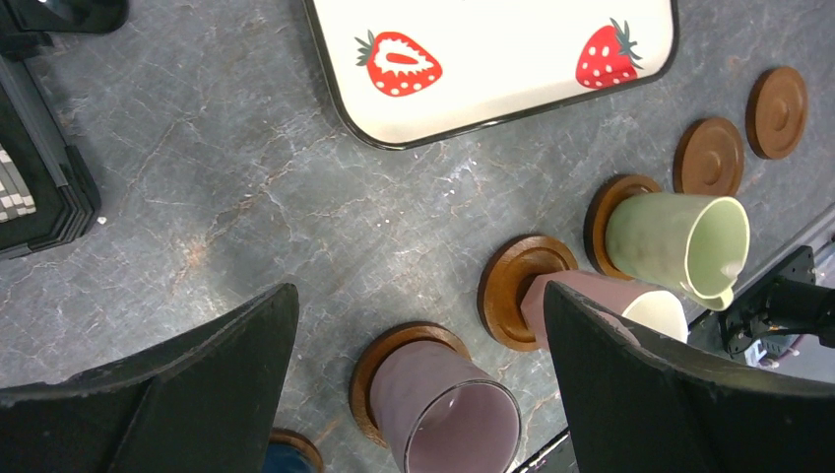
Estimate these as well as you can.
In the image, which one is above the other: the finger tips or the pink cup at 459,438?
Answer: The finger tips appear above the pink cup at 459,438 in the image.
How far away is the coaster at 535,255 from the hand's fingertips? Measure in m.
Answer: The distance separating the coaster at 535,255 from the fingertips is 0.258 metres.
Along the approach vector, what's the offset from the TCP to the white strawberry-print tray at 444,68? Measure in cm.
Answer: The forward offset of the white strawberry-print tray at 444,68 from the gripper's fingertips along the gripper's pointing direction is 23.1 centimetres.
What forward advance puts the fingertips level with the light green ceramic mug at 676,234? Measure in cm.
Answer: The forward offset of the light green ceramic mug at 676,234 from the gripper's fingertips along the gripper's pointing direction is 14.0 centimetres.
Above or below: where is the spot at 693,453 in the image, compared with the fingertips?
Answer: The spot at 693,453 appears below the fingertips in the image.
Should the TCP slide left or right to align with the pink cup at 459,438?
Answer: For alignment with the pink cup at 459,438, the direction of travel is right.
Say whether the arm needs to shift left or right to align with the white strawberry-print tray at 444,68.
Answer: From the hand's current position, the white strawberry-print tray at 444,68 is to the right.
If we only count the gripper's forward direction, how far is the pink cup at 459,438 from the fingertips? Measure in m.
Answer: The pink cup at 459,438 lies ahead of the gripper tips, along the gripper axis, by 0.010 metres.
